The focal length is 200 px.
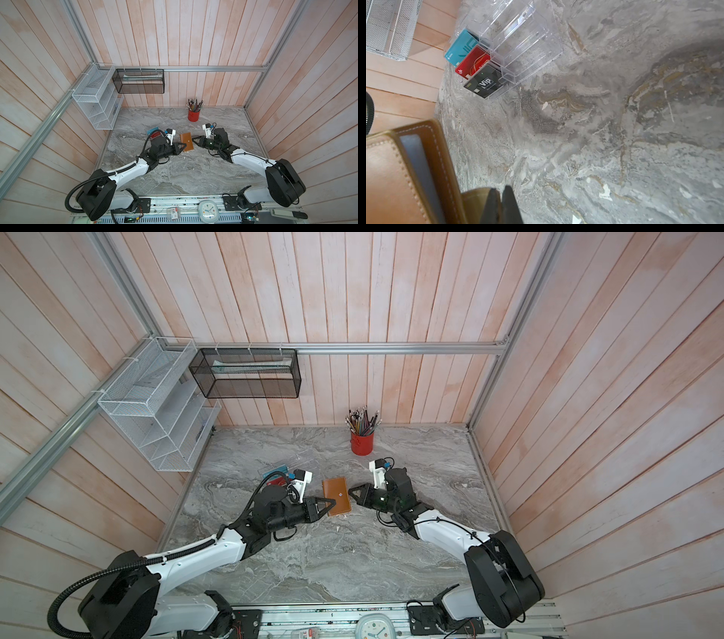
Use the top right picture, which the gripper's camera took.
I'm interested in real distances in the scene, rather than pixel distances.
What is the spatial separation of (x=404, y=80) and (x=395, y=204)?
650 mm

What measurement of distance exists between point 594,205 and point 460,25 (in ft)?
1.93

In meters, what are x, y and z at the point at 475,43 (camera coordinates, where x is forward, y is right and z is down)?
(0.307, -0.119, -0.110)

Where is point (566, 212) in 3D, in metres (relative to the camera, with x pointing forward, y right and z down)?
(0.242, 0.020, 0.102)

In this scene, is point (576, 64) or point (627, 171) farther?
point (576, 64)

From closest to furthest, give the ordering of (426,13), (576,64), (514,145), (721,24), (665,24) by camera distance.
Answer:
(721,24), (665,24), (576,64), (514,145), (426,13)

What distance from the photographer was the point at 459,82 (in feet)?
1.64

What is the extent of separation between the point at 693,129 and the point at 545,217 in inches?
6.81

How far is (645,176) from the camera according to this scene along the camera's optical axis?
200 mm

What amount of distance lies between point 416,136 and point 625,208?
190mm

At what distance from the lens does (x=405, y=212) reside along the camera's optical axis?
81 mm

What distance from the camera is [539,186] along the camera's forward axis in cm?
27.2

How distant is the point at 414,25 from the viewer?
1.523 feet

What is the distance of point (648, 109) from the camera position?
0.21 metres

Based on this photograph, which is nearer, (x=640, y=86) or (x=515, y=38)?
(x=640, y=86)

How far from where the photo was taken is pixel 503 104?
35.1 centimetres

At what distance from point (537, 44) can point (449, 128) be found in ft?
1.14

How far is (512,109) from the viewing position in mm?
333

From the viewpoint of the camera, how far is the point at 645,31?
0.707 feet

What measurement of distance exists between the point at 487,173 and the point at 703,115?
0.30 metres

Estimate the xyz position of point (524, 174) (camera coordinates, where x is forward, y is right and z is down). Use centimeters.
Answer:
(29.2, -3.2, 8.2)

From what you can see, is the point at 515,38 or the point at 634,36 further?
the point at 515,38

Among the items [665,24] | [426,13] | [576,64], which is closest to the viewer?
[665,24]
